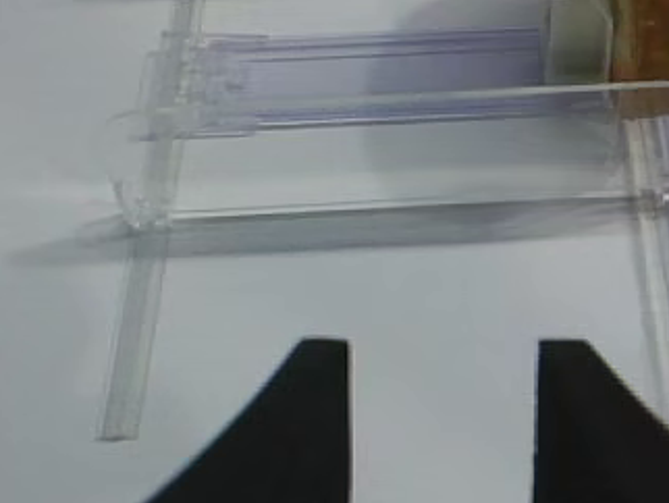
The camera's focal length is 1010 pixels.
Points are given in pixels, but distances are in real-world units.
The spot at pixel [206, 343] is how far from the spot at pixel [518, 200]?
About 118 mm
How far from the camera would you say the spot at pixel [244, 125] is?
About 392 mm
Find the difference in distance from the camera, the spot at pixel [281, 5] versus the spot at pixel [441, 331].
About 83 mm
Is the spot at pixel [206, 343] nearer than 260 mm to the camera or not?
No
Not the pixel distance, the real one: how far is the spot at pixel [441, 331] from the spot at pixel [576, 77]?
About 102 mm
